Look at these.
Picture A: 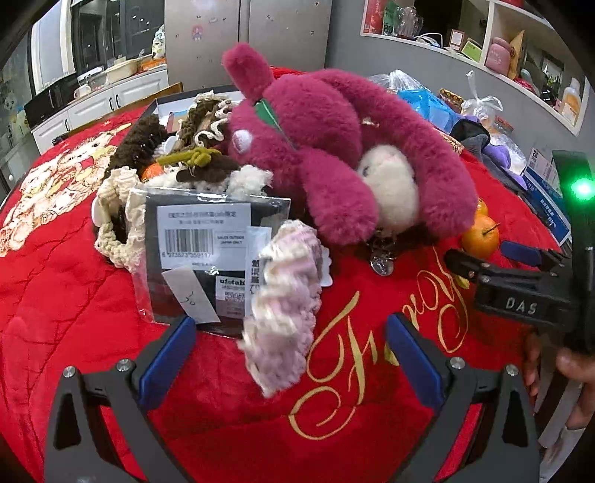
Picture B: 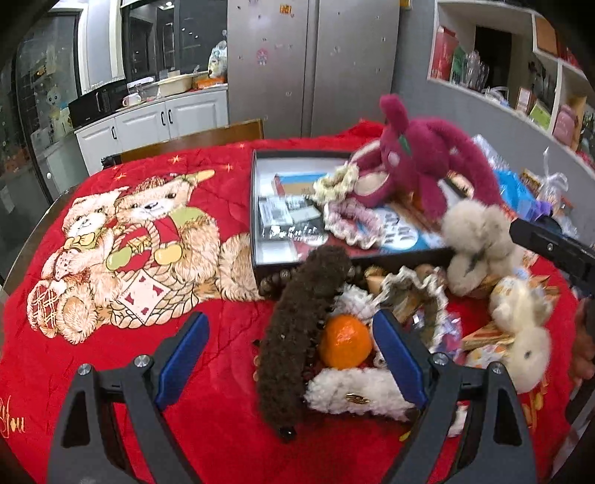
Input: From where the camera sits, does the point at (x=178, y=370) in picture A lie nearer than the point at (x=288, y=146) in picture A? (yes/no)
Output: Yes.
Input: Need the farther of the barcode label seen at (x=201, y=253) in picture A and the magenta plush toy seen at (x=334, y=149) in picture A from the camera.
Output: The magenta plush toy.
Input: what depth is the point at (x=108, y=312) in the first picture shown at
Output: Roughly 10.6 centimeters.
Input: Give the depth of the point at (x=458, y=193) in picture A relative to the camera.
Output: Roughly 9.9 centimeters.
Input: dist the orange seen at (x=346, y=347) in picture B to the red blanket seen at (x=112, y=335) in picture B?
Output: Roughly 19.3 centimeters.
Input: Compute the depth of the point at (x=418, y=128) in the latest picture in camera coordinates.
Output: Roughly 21.0 centimeters.
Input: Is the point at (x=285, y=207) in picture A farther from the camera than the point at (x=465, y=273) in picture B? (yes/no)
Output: No.
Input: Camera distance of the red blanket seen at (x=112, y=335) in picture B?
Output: Roughly 14.4 centimeters.
